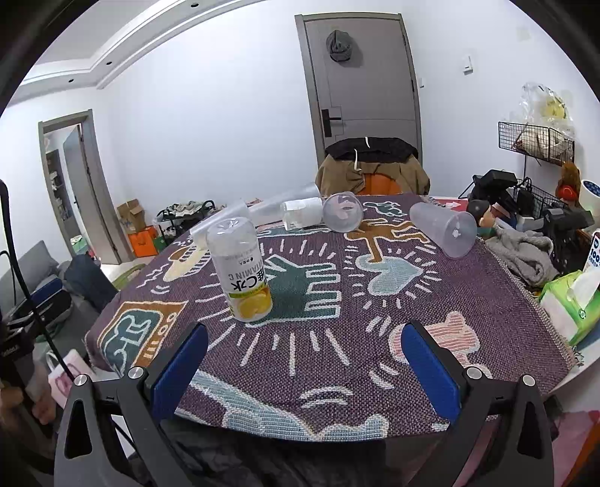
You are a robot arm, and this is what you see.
Query: farther from camera: the frosted cup at (442, 228) or the grey door at (360, 74)?
(A) the grey door (B) the frosted cup
Result: (A) the grey door
Query: Q: distance between the frosted cup at (442, 228) and point (162, 128)?
(A) 1.230 m (B) 1.726 m (C) 2.422 m
Result: (C) 2.422 m
Query: Need the closer of the patterned cloth at (487, 299) and the short cup at (301, 214) to the camera.
(A) the patterned cloth (B) the short cup
Result: (A) the patterned cloth
Query: Estimate the real-world distance between the patterned cloth at (487, 299) and the short cup at (301, 214).
(A) 0.401 m (B) 0.269 m
Result: (A) 0.401 m
Query: Depth to point (211, 181), please.
(A) 1.931 m (B) 8.644 m (C) 4.086 m
Result: (A) 1.931 m
Query: What's the distance from my viewpoint to point (447, 260)?
(A) 0.494 m (B) 0.345 m
Result: (B) 0.345 m
Query: Looking at this photo, is point (367, 249) or point (162, 128) farther from where the picture was taken?
(A) point (162, 128) (B) point (367, 249)
Result: (A) point (162, 128)
Query: Which lies at the greater depth: point (421, 368) or point (125, 221)?
(A) point (125, 221) (B) point (421, 368)
Result: (A) point (125, 221)
